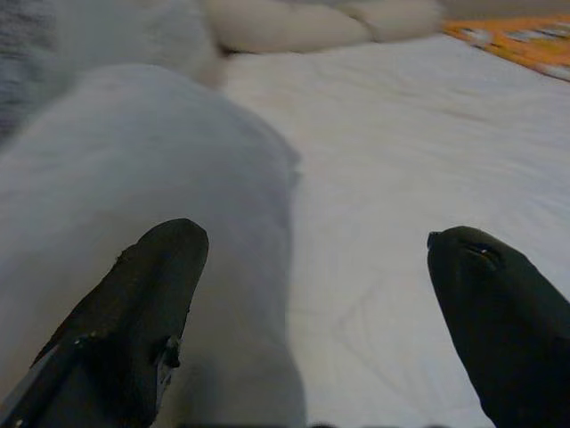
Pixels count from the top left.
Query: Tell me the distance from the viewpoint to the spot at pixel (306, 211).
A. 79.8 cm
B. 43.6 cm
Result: B
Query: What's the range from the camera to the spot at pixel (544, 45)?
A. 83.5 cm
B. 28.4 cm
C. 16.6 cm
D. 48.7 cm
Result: A
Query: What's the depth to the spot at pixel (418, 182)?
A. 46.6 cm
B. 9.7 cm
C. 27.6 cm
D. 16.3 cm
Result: A
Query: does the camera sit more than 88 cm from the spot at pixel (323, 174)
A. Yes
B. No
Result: B
